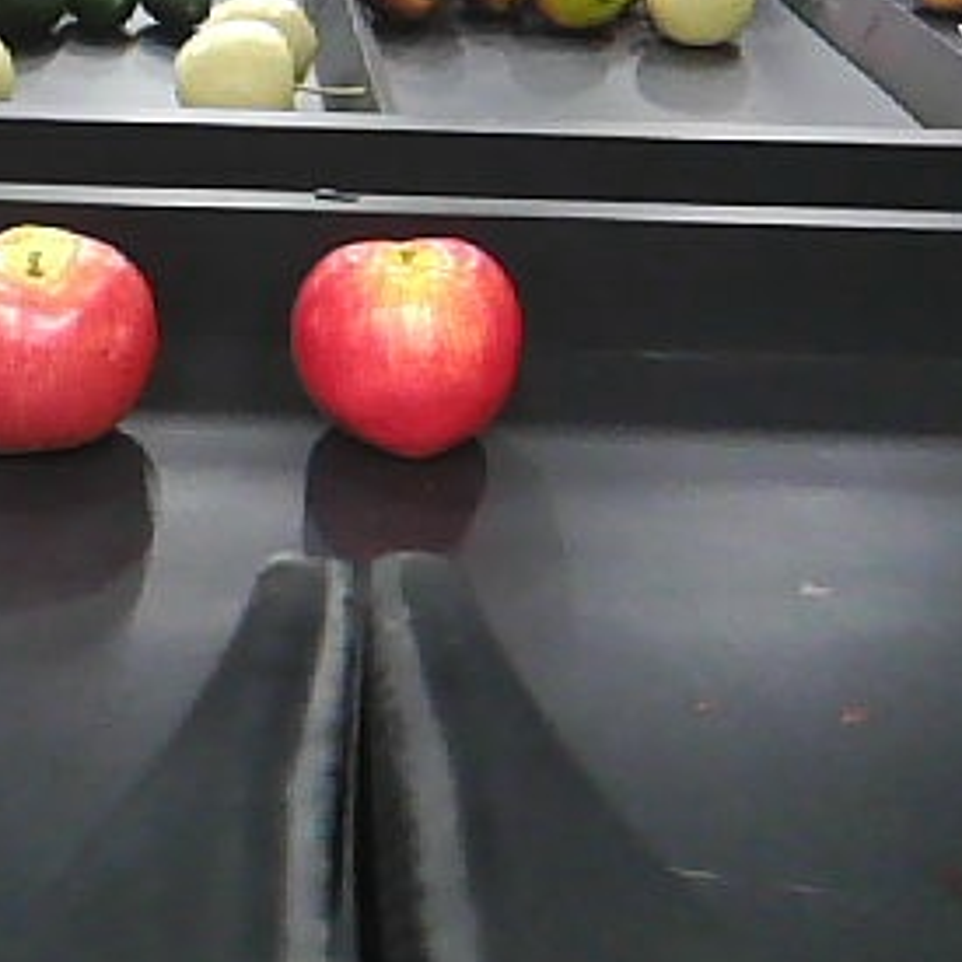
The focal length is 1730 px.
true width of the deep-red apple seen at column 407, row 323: 9.6 centimetres
